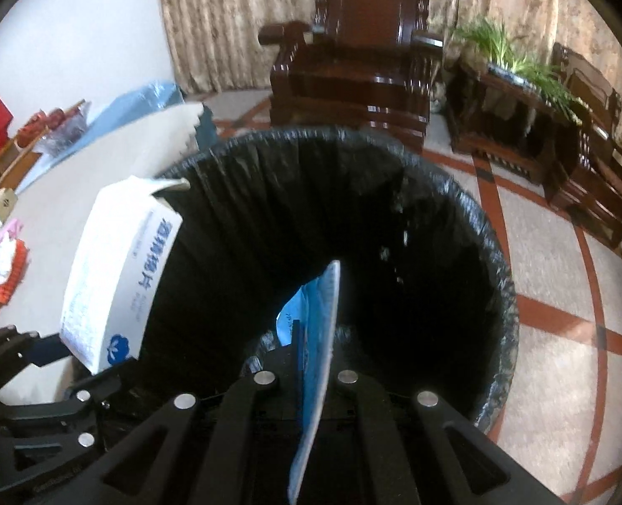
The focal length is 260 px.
**Question:** What is the distance between the camera and the spot at pixel (465,193)? A rough figure will do.
**Answer:** Approx. 178 millimetres.

**Question:** What's the z-distance of the spot at pixel (122,349) from the camera? A rough figure will do.
**Answer:** Approx. 100 millimetres.

**Question:** If I'm looking through this camera, how far away is the spot at pixel (295,234)? A rough figure will do.
**Answer:** Approx. 310 millimetres.

**Question:** What distance separates the spot at pixel (266,161) from the camera? A rough figure will do.
**Answer:** Approx. 248 millimetres.

**Question:** I'm checking: the spot at pixel (375,127) further than 2200 millimetres from the camera?
**Answer:** No.

**Question:** depth from camera for the spot at pixel (232,133)
A rough figure will do.
**Answer:** Approx. 1342 millimetres.

**Question:** From where this photo was taken, how far away is the spot at pixel (333,141)? A rough figure will do.
**Answer:** Approx. 229 millimetres.

